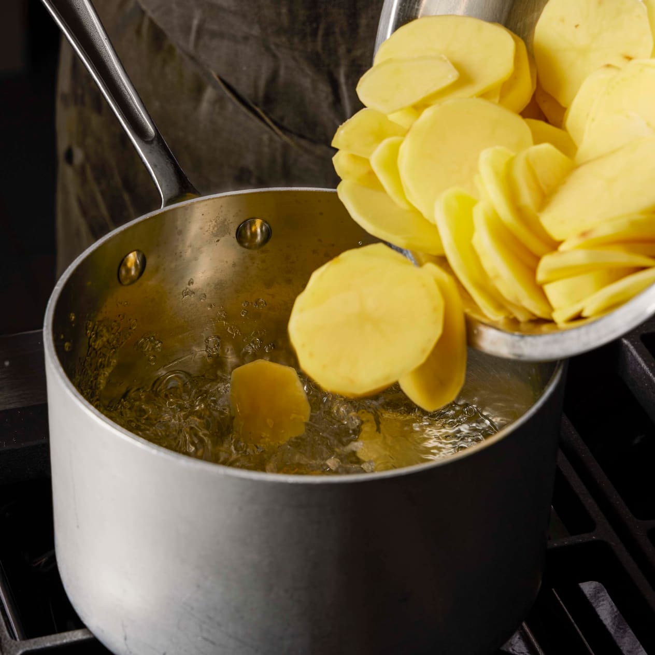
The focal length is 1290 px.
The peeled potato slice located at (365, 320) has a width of six centimetres.
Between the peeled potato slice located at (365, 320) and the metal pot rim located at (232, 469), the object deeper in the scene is the peeled potato slice.
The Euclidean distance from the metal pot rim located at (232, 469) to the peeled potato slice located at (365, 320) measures eleven centimetres.
